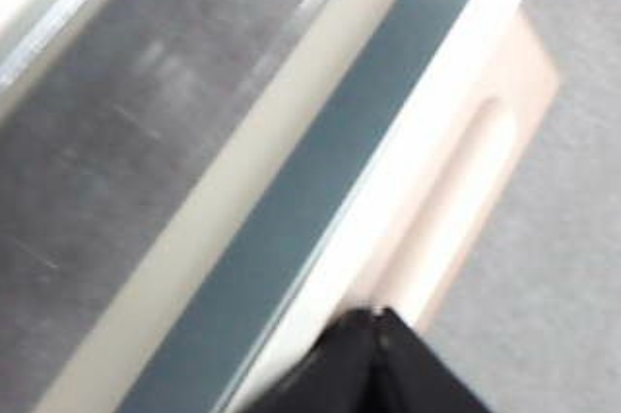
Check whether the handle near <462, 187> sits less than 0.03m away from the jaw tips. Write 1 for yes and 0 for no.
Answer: 0
